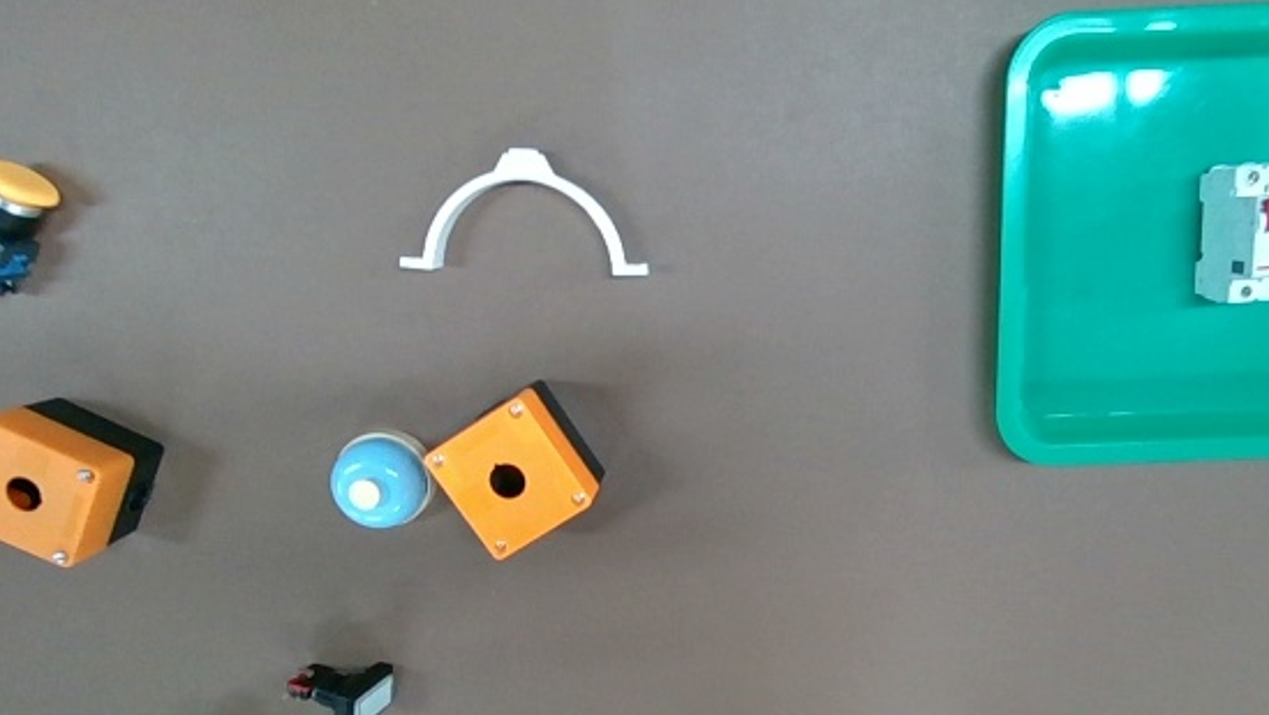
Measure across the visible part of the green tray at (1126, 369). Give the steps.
Real span ≈ 26.3 cm
Opposite edges: (1234, 5), (1234, 456)
Span in pixels = 456 − 5 = 451 px
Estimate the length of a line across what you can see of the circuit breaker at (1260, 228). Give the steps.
Real span ≈ 7.5 cm
Opposite edges: (1260, 165), (1260, 299)
Span in pixels = 299 − 165 = 134 px
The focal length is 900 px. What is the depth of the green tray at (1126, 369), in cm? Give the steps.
Depth = focal length × real span / span in pixels = 900 × 26.3 / 451 = 52.5 cm
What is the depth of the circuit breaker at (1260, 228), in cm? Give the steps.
Depth = focal length × real span / span in pixels = 900 × 7.5 / 134 = 50.4 cm
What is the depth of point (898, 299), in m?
0.566
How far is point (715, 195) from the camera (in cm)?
54.9
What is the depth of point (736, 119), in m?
0.537
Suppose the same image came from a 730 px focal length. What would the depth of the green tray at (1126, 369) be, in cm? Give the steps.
Depth = focal length × real span / span in pixels = 730 × 26.3 / 451 = 42.6 cm
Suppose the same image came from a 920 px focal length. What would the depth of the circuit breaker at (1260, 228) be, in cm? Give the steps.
Depth = focal length × real span / span in pixels = 920 × 7.5 / 134 = 51.5 cm
